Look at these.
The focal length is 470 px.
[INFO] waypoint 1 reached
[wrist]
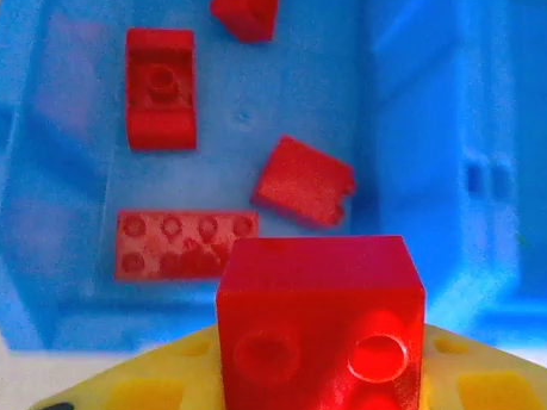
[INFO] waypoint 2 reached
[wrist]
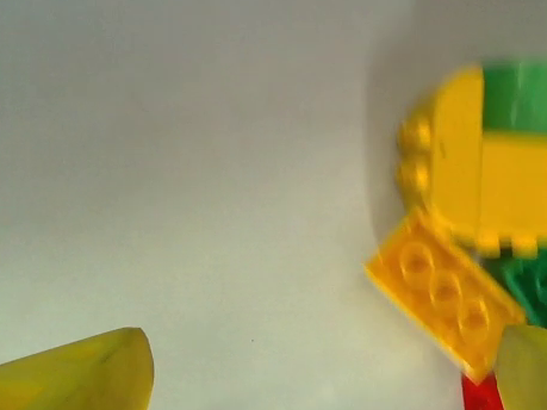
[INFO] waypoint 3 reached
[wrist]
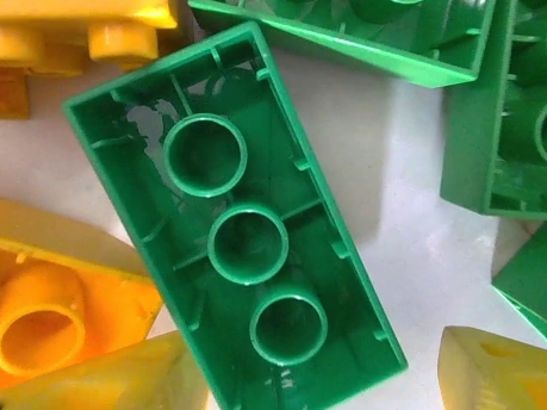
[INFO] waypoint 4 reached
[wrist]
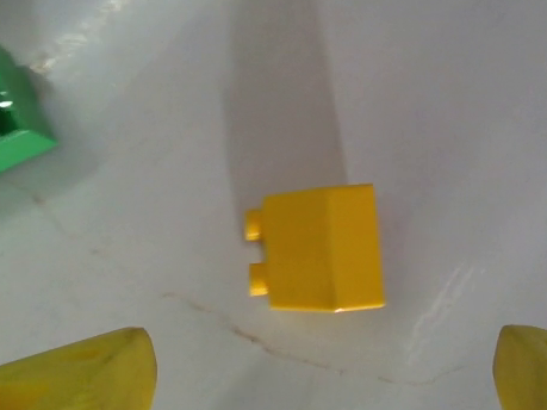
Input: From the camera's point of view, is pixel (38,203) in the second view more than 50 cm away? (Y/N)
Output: N
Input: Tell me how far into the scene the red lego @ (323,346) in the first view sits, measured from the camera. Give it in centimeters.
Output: Roughly 7.1 cm.
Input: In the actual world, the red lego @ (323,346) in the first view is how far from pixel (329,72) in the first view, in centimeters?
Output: 21.4 cm or so.
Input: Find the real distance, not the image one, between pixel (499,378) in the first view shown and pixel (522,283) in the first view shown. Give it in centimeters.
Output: The distance is about 22.6 cm.
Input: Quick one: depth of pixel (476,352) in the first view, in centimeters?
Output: Approximately 7.7 cm.
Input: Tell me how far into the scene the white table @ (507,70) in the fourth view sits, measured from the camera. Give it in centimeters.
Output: 15.6 cm from the camera.
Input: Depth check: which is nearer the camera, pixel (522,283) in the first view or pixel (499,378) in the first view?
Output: The nearer one is pixel (499,378) in the first view.
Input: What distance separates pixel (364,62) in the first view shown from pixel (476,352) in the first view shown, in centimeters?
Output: They're about 20.7 cm apart.
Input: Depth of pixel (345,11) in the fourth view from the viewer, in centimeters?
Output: About 15.5 cm.
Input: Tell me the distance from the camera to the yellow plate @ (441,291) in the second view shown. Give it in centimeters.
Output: Looks like 17.9 cm.
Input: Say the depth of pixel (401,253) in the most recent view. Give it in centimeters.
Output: The camera is 15.1 cm from pixel (401,253) in the most recent view.
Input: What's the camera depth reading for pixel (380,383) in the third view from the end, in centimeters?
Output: Pixel (380,383) in the third view from the end sits about 20.0 cm away.
